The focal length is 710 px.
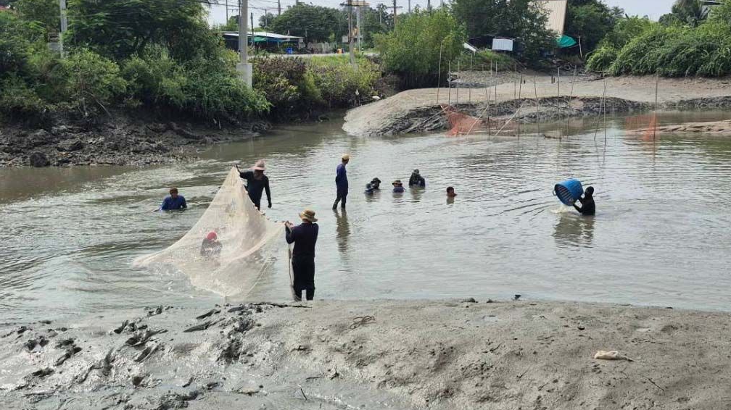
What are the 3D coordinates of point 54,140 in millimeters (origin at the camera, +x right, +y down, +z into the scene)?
(-10523, -2198, 23984)

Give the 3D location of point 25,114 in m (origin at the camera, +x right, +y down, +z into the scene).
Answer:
(-11.99, -3.21, 24.93)

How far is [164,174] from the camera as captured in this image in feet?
68.0

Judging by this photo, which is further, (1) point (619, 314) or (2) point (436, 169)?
(2) point (436, 169)

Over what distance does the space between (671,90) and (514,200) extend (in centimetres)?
3221

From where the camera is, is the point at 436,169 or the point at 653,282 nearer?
the point at 653,282

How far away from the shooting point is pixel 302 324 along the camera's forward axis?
7260 mm

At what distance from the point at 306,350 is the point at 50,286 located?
520cm

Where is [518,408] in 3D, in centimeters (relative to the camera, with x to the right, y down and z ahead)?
(116, 153, 539)

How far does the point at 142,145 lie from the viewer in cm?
2424

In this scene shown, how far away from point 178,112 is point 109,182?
11.2m

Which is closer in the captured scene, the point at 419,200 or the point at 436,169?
the point at 419,200

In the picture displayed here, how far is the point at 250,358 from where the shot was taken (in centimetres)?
671

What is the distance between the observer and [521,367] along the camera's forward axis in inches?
231

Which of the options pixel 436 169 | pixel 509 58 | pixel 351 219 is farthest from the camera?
pixel 509 58

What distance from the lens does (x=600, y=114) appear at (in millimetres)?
37472

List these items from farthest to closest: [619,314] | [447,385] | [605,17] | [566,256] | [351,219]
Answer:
[605,17] → [351,219] → [566,256] → [619,314] → [447,385]

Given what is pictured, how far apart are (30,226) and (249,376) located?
9.51m

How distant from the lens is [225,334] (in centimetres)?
717

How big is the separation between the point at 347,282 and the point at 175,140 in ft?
62.2

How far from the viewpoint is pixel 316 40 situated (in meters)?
77.4

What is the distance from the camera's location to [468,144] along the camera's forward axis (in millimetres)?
27098

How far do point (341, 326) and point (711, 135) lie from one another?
24351 mm
